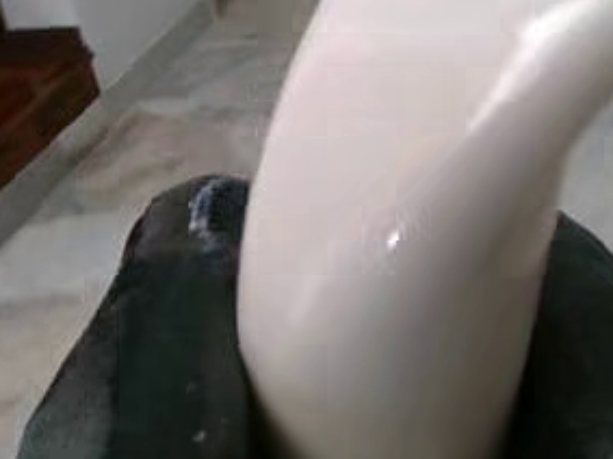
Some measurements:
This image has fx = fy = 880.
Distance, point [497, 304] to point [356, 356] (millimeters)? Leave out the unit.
10

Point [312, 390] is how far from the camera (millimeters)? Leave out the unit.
59

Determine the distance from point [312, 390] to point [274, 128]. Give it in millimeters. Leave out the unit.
18

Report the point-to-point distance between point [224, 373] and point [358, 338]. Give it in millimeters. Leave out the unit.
10

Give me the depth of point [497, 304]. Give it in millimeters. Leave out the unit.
58

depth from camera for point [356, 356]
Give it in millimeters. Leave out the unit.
58

